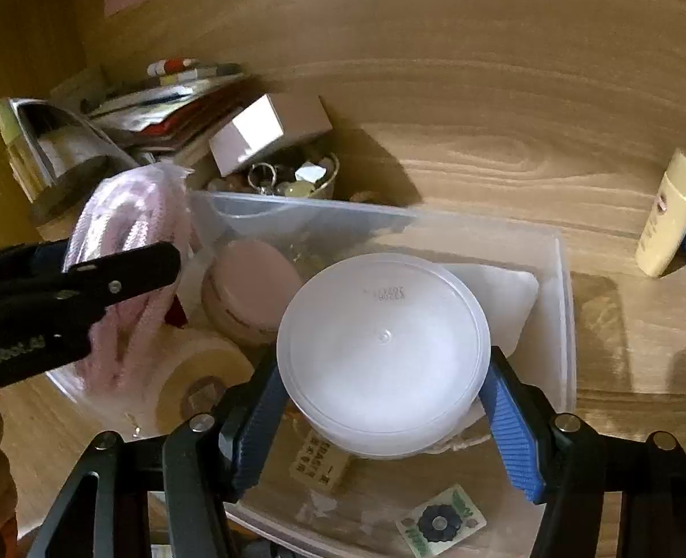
Camera distance of point (615, 287)? Answer in millimeters. Digits only. Answer: 203
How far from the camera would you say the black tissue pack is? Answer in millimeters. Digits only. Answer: no black tissue pack in view
Find the round white plastic tub and give the pixel. Answer: (382, 355)
Which of the two, point (553, 380) or the yellow bottle, is further from the camera? Answer: yellow bottle
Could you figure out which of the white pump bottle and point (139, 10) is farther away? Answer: can't see any white pump bottle
What's the depth of the tape roll in this frame? Answer in millimeters. Digits only. Answer: 148
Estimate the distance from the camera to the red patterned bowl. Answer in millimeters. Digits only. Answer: not in the image
If I drew a straight line from point (506, 123) to point (597, 415), how long would it be? Answer in millimeters. Digits only. Answer: 208
